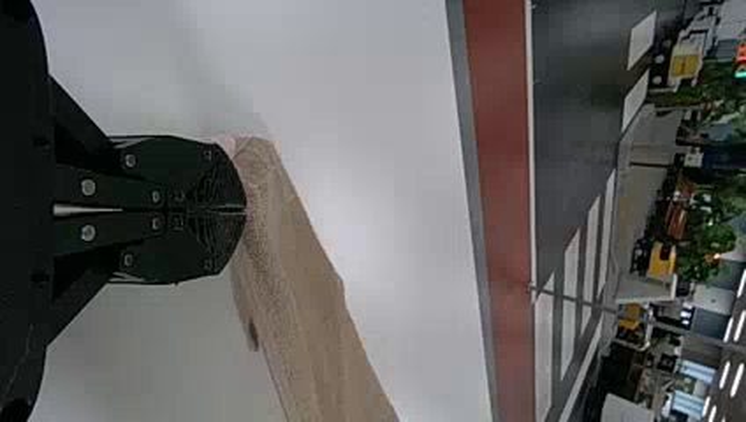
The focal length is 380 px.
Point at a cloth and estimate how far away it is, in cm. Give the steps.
Position in the image: (289, 289)
Opposite edges: (237, 308), (333, 269)
Span in the image = sqrt((333 - 237)^2 + (308 - 269)^2) = 104 px
Actual span ≈ 10.4 cm
Depth = focal length * actual span / span in the image = 380 * 10.4 / 104 = 38.0 cm
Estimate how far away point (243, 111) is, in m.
0.309
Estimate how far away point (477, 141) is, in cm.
231.0
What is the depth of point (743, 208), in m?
9.580
